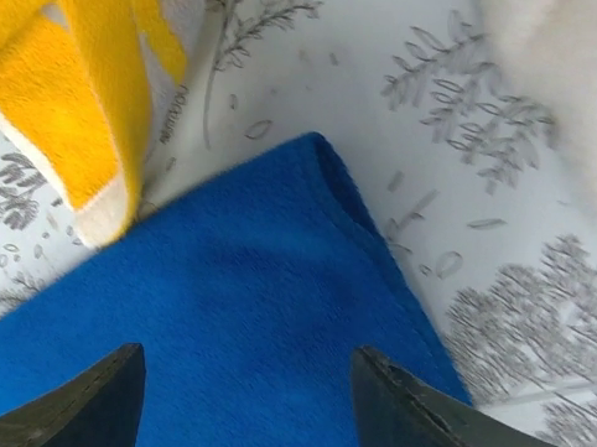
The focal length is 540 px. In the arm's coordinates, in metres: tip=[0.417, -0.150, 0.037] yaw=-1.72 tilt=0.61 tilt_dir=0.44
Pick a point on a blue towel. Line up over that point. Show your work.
Blue towel: at (249, 282)
Spot straight below the gripper: (282, 308)
Offset right in the picture ≈ -0.011 m
Offset up in the picture ≈ 0.007 m
Picture right, in the arm's axes = (cos(yaw), sin(yaw)) = (cos(-1.72), sin(-1.72)) = (-0.149, -0.989)
Picture up, in the arm's axes = (-sin(yaw), cos(yaw)) = (0.989, -0.149)
Move = offset right × picture right + offset up × picture up = -0.011 × (-0.149, -0.989) + 0.007 × (0.989, -0.149) = (0.009, 0.010) m
Target = tip + move = (0.417, -0.150) + (0.009, 0.010) = (0.426, -0.140) m
Length of the move = √(0.009² + 0.010²) = 0.013 m
Lined up before the move (within 0.02 m)? 0.013 < 0.02, so yes
